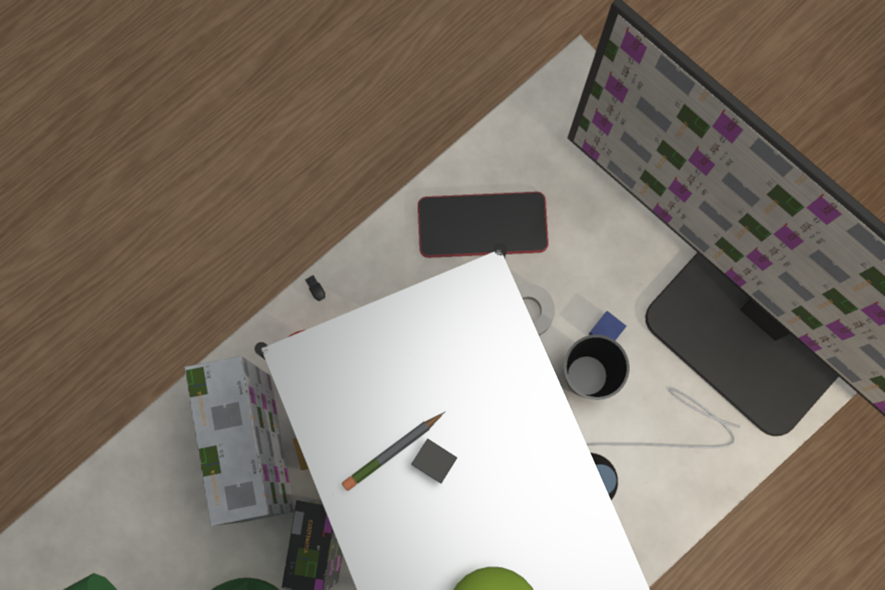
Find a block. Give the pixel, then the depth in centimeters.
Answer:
(608, 326), 141.0 centimeters

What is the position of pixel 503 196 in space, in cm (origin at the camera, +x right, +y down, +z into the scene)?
(7.4, -11.9, 144.9)

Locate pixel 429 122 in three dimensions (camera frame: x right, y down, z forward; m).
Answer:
(-0.026, -0.332, 2.304)

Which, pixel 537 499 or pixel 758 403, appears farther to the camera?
pixel 758 403

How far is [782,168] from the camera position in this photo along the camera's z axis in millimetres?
993

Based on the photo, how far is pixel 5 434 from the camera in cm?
220.9

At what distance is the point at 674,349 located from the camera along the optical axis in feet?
4.643

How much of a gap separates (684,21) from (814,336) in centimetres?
121.7

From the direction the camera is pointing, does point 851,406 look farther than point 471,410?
Yes

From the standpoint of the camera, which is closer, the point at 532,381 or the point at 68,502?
the point at 532,381

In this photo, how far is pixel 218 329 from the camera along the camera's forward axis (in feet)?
7.346

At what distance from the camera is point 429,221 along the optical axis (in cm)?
144.4

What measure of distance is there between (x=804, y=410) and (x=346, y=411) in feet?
2.374

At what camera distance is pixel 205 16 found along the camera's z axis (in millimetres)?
2342

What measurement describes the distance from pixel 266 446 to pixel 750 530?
119.7 centimetres

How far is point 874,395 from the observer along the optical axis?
4.182 ft

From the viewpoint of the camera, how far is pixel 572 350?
133.3cm

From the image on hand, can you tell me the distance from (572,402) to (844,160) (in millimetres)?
1132
